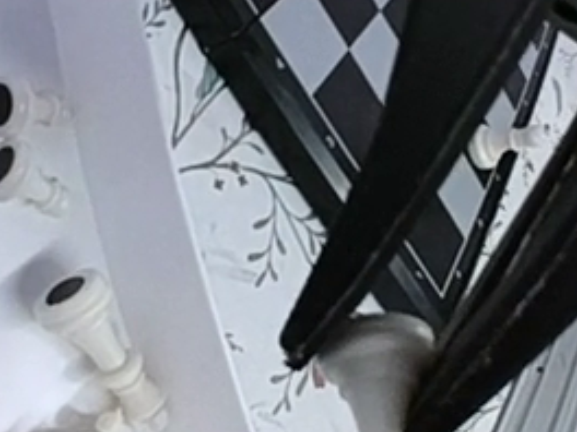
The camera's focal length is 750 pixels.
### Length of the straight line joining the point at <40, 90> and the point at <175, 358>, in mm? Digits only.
77

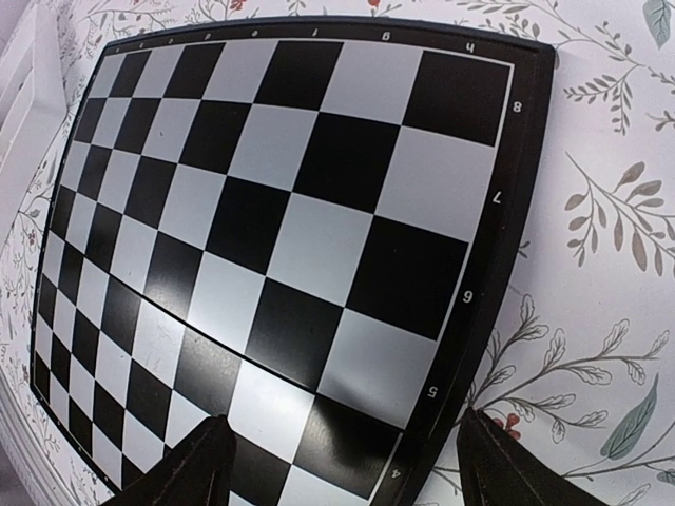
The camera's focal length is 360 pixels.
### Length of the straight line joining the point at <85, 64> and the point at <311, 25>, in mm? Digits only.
244

